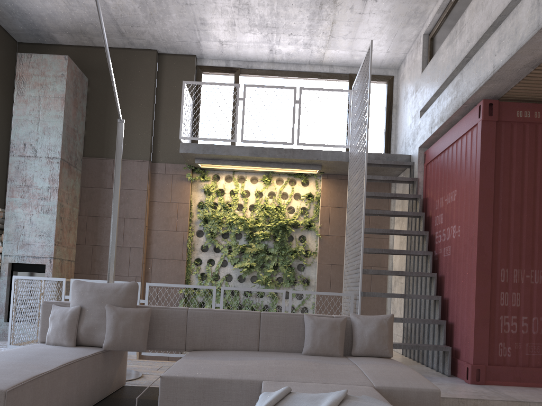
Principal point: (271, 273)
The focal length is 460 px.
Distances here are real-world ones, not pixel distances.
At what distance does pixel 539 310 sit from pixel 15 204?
290 inches

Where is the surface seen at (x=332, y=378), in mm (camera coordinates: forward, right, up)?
(2935, 390, -667)

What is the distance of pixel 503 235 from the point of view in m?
5.04

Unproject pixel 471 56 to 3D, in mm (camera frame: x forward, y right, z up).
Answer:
(5369, 2324, 2502)

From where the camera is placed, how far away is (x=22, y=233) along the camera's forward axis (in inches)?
283

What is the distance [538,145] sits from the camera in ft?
16.7

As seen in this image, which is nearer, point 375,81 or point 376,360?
point 376,360

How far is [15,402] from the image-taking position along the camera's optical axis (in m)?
2.38

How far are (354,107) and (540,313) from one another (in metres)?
3.91

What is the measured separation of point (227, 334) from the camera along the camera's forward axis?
3.92 m

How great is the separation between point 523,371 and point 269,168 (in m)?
4.94

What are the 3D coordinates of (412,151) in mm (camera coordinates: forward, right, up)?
(7292, 2216, 1901)

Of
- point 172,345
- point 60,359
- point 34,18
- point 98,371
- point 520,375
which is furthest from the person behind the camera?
point 34,18

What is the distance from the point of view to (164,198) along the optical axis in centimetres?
815

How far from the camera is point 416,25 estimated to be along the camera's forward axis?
7.04 m

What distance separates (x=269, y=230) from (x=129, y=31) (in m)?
4.00

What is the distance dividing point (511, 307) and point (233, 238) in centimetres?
465

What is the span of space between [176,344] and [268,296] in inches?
172

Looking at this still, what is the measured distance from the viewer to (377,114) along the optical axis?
839 centimetres

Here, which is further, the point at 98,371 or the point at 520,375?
the point at 520,375

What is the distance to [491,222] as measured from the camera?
16.5 ft

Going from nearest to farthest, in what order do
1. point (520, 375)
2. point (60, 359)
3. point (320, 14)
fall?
point (60, 359) < point (520, 375) < point (320, 14)

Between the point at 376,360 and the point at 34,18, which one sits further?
the point at 34,18
